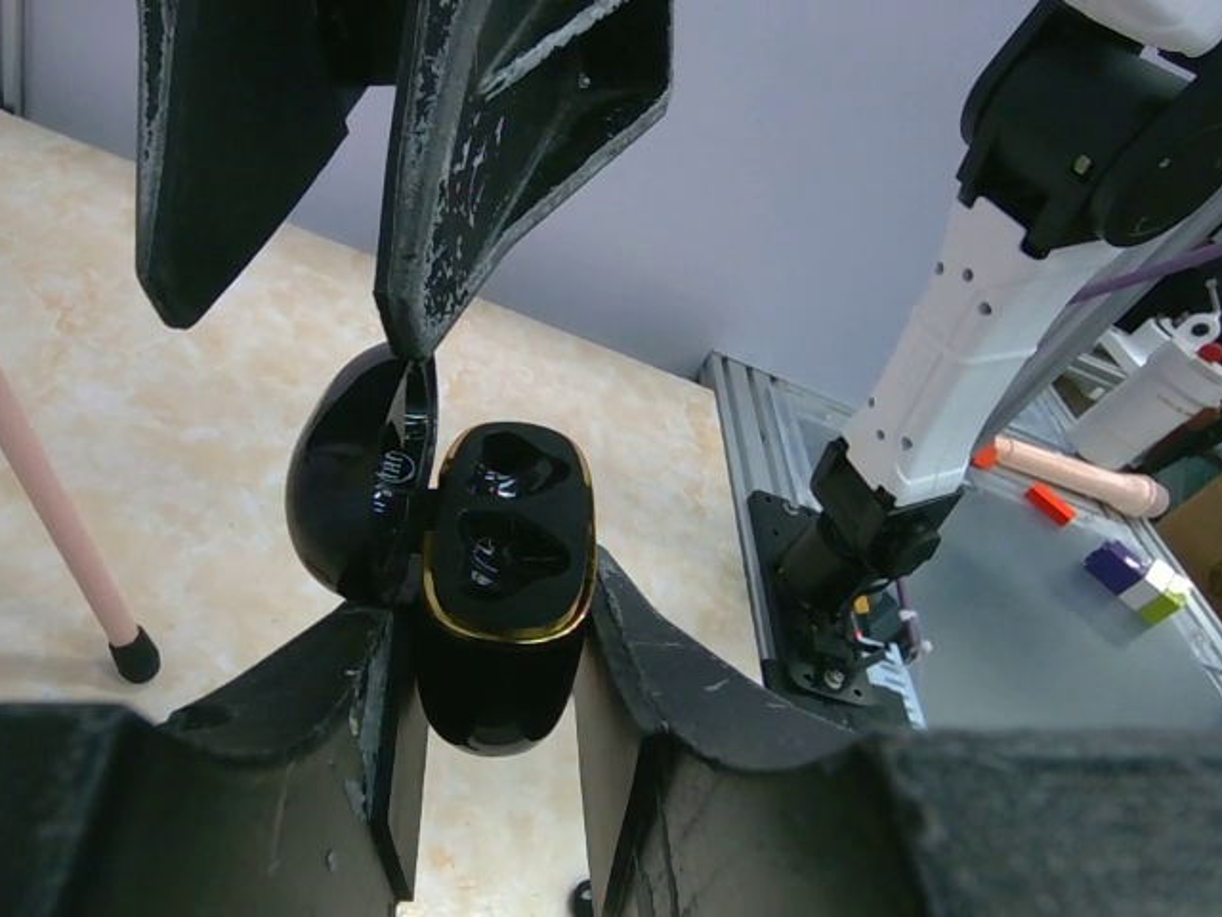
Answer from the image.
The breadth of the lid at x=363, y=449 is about 1.9 centimeters.
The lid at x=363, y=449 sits 10.6 centimeters from the camera.
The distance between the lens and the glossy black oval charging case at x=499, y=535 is 11.2 centimeters.
